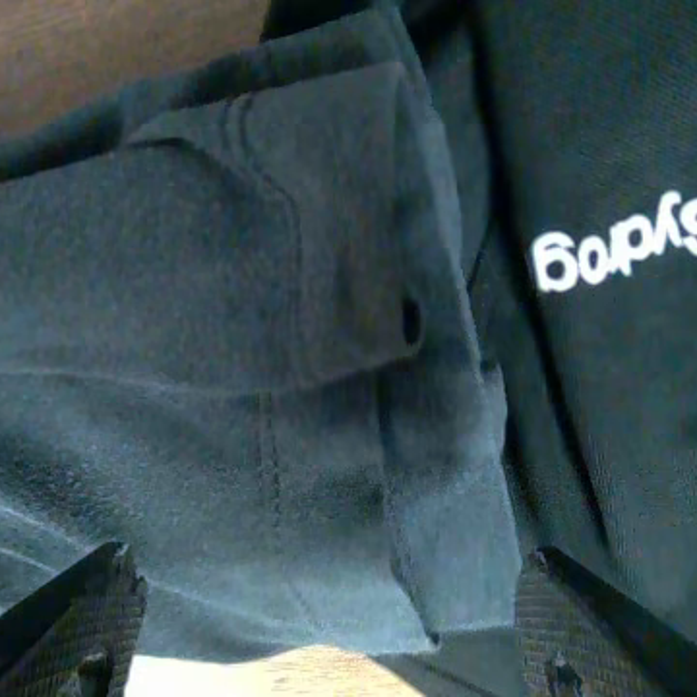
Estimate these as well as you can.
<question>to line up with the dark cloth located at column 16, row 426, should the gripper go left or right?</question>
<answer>Left</answer>
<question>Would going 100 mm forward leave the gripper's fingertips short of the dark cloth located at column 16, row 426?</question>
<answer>No</answer>
